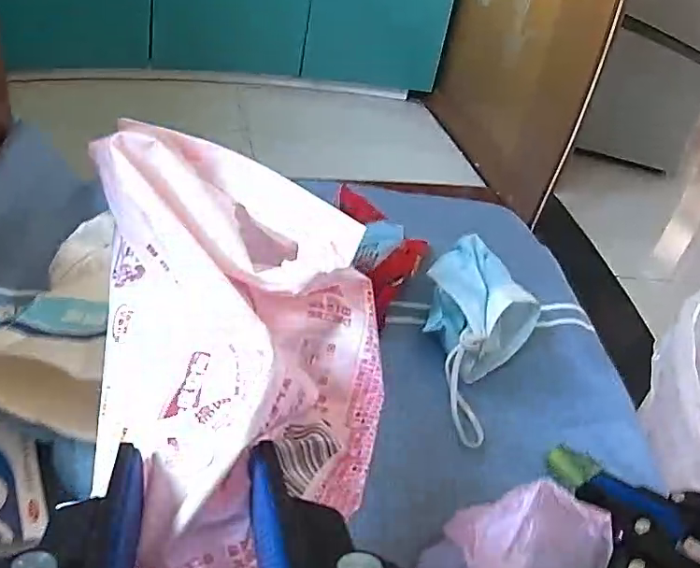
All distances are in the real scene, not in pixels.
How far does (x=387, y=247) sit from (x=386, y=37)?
1.445 metres

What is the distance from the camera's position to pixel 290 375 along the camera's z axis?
122 mm

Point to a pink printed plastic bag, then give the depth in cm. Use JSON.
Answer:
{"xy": [245, 352], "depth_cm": 11.6}

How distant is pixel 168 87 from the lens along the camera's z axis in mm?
1455

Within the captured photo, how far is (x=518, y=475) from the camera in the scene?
279 millimetres

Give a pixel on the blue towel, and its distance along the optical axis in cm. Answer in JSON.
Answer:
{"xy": [544, 390], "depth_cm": 32.7}

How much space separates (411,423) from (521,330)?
0.092 metres

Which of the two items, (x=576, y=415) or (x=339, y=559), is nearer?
(x=339, y=559)

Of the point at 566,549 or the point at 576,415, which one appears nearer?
the point at 566,549

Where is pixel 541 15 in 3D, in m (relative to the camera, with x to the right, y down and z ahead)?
(0.490, -0.622, 1.207)

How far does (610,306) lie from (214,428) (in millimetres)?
1260

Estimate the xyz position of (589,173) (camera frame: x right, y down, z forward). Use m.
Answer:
(0.807, -0.360, 1.758)

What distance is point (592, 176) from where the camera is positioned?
69.01 inches

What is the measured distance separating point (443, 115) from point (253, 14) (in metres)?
0.632

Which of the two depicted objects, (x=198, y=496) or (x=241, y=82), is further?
(x=241, y=82)

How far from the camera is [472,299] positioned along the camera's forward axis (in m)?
0.306

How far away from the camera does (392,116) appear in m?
1.624

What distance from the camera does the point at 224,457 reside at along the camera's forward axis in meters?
0.103

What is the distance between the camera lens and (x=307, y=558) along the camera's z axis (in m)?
0.082

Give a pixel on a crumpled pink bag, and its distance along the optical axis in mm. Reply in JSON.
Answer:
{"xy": [525, 548], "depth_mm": 184}
